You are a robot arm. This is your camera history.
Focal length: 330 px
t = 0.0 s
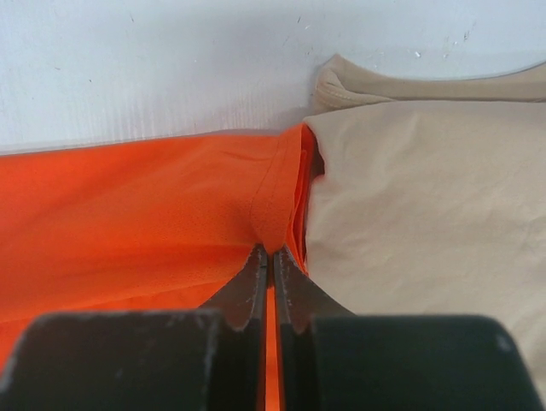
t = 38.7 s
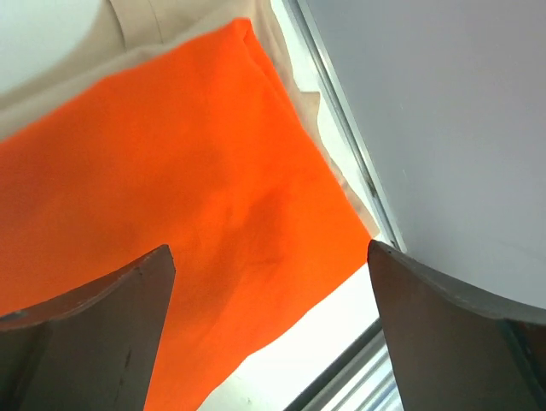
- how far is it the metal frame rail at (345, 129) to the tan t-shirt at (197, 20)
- roughly 17.4 cm
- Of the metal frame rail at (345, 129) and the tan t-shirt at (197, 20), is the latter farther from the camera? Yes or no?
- no
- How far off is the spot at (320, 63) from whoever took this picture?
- roughly 32.1 cm
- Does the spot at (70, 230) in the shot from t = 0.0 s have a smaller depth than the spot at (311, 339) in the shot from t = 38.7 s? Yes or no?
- yes
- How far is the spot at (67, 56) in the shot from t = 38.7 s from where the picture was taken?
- roughly 22.8 cm
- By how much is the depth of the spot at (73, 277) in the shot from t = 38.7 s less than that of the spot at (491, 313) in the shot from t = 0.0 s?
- 3.1 cm
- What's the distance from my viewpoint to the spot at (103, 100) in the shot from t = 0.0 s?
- roughly 23.5 cm
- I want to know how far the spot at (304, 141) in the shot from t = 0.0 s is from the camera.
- roughly 19.9 cm
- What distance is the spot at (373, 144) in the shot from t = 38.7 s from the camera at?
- roughly 34.5 cm
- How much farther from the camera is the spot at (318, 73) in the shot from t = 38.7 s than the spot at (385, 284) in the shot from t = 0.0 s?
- 10.1 cm
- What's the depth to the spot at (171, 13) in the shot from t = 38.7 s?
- roughly 25.1 cm
